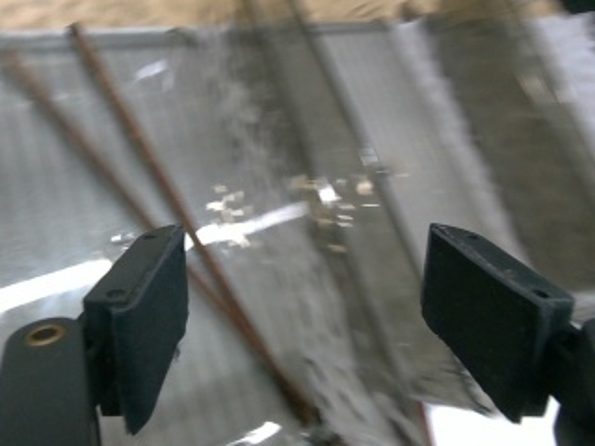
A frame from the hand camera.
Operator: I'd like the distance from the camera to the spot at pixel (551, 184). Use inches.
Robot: Somewhere near 10.6 inches.
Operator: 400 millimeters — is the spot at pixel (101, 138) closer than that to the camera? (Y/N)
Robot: Y
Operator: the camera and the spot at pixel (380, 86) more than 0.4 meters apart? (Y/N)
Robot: N
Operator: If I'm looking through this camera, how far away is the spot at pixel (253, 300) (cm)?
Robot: It's about 21.9 centimeters away.
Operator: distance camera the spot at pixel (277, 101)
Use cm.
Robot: 18.4 centimeters or so.
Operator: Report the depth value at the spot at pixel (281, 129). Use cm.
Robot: Around 18.6 centimeters.
